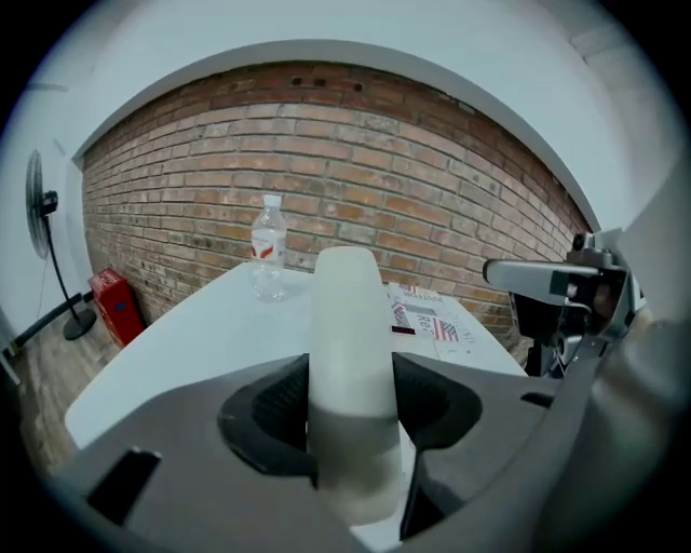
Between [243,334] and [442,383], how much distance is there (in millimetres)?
303

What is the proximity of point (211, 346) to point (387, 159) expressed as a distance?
609 mm

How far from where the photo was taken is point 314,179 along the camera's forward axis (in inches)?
17.26

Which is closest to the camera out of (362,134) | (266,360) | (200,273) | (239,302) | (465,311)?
(266,360)

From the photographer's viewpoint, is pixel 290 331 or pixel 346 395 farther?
pixel 290 331

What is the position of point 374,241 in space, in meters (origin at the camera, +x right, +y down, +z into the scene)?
(0.085, -0.109, 0.509)

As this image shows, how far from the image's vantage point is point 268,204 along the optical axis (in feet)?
0.900

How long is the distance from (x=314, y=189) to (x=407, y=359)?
497 mm

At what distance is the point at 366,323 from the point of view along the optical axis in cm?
8.6

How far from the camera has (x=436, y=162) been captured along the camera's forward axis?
1.360 feet

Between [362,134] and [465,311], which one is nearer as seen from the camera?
[362,134]

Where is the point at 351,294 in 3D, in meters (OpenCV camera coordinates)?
(0.002, 0.011, 0.096)

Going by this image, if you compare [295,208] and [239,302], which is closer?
[239,302]

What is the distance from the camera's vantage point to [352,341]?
7.9 centimetres

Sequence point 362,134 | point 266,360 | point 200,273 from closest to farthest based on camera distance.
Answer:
point 266,360, point 362,134, point 200,273

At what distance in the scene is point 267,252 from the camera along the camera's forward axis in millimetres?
290

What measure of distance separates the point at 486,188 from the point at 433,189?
225 mm

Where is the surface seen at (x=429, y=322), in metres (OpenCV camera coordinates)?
(0.184, 0.106, 0.337)

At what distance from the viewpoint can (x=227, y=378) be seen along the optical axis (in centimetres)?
5.0

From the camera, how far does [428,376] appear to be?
0.196 ft

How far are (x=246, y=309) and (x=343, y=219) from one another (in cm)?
36.1

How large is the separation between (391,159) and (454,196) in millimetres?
239

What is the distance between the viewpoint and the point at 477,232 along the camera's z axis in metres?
0.495
